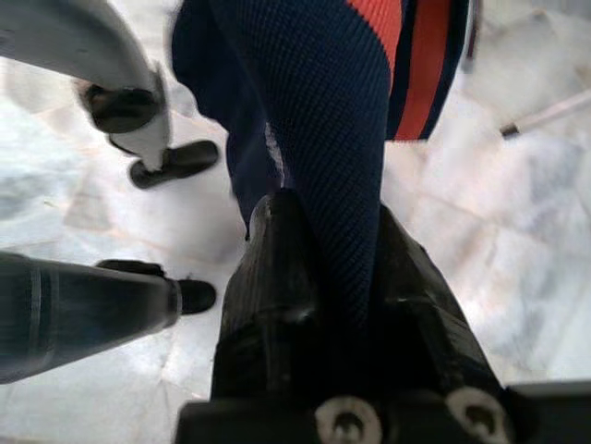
- the spot at pixel <520, 198> depth: 35 inches
- Distance (the spot at pixel <63, 212>, the spot at pixel <120, 74>): 20 inches
- camera-to-spot at pixel <120, 74> distance: 15 inches
- the spot at pixel <117, 124> depth from viewpoint: 17 inches
- the spot at pixel <116, 77> distance from viewpoint: 15 inches
- the spot at pixel <281, 38> or the spot at pixel <63, 212> in front: The spot at pixel <281, 38>
- the spot at pixel <520, 198> to the spot at pixel <281, 38> dist: 39 inches
- 3D distance between the spot at pixel <24, 294> and the spot at pixel <116, 77>: 10 inches
